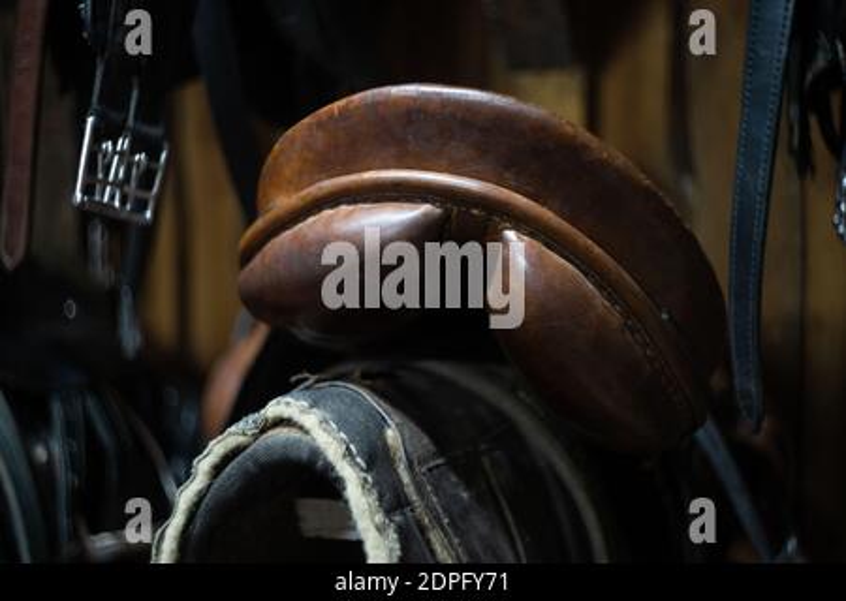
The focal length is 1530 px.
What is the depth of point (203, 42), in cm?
153.4
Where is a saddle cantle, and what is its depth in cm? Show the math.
Pixel: (502, 190)
Endpoints: (277, 145), (720, 348)
Span in pixels = sqrt((720 - 277)**2 + (348 - 145)**2) = 487 px
Physical span ~ 38.0 cm
Distance from the camera = focal length * physical span / span in pixels = 1530 * 38.0 / 487 = 119.4 cm
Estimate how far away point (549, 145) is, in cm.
117.0
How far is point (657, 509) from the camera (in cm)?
141.5
